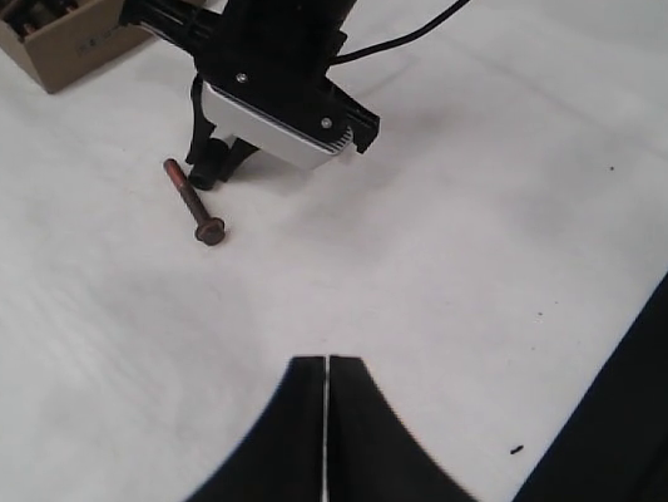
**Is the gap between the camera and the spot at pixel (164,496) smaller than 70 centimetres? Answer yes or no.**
Yes

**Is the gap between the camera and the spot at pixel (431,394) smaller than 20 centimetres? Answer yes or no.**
No

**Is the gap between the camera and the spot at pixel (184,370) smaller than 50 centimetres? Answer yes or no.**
Yes

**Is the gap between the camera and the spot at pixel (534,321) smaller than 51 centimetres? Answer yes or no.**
Yes

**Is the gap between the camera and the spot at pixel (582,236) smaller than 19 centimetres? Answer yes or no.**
No

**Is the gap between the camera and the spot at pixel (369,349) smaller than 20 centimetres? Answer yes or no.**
No

